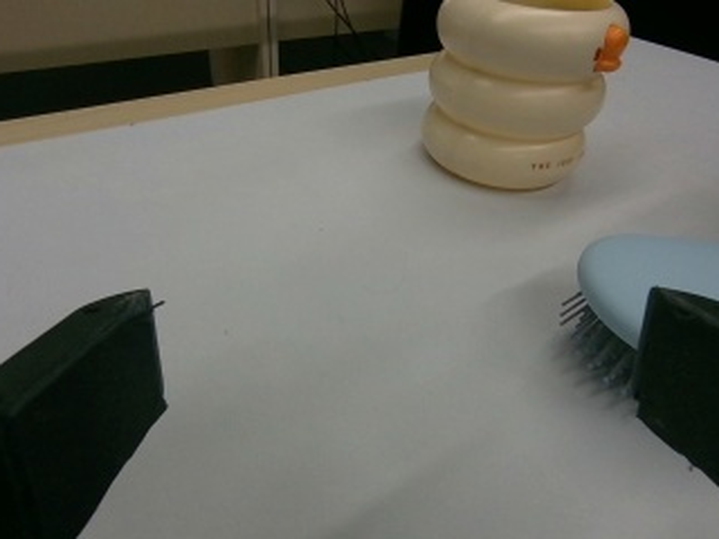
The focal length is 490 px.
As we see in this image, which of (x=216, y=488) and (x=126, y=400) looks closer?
(x=126, y=400)

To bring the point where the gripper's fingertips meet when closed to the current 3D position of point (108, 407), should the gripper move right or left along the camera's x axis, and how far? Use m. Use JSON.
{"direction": "left", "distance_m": 0.046}

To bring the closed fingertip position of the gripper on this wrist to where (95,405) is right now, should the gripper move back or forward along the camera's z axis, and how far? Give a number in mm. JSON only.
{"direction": "back", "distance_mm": 45}

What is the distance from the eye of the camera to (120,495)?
0.486ft

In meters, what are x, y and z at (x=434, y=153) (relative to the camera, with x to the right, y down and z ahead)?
(0.047, -0.072, 0.306)

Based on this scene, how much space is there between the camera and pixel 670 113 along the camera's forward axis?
0.411 m

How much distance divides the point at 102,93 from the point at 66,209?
6.326 feet

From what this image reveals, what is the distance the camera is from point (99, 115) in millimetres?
359

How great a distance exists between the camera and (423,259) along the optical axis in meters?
0.246

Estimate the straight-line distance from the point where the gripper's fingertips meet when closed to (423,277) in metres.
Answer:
0.124

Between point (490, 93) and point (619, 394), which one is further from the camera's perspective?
point (490, 93)

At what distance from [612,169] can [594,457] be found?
23.0cm

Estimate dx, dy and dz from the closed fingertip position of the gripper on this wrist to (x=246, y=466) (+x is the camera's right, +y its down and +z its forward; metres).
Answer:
(-0.046, 0.057, 0.045)

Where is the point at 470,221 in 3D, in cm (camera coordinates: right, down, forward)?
(6.2, -2.7, 27.4)

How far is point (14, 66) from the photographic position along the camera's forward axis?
1.586 meters

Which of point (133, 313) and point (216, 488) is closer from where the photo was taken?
point (133, 313)

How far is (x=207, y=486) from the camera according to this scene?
0.500 ft

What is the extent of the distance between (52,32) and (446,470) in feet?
5.397

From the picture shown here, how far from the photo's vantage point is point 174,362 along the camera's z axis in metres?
0.187

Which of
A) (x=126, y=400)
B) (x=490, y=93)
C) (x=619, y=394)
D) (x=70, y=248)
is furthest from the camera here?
(x=490, y=93)

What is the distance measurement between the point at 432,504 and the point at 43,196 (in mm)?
249

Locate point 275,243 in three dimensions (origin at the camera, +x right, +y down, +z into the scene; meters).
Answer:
(-0.043, -0.013, 0.247)

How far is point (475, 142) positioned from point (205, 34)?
157.1cm

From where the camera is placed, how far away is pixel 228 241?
9.67 inches

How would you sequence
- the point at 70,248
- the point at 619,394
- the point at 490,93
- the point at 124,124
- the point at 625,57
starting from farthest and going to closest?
the point at 625,57 → the point at 124,124 → the point at 490,93 → the point at 70,248 → the point at 619,394

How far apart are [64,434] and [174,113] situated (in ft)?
1.113

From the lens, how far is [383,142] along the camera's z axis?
13.43 inches
